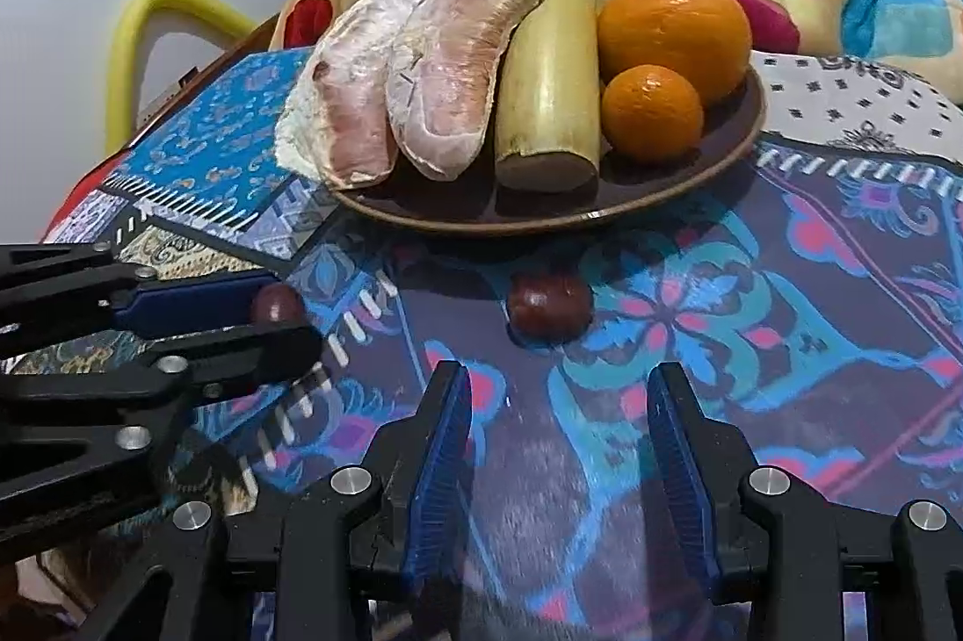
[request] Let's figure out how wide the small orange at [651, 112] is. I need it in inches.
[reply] Just about 1.4 in.
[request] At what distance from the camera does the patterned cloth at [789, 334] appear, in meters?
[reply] Estimated at 0.148 m.
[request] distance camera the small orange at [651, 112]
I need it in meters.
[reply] Roughly 0.178 m from the viewpoint.
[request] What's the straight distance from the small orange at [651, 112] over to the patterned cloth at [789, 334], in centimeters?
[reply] About 8.5 cm apart.
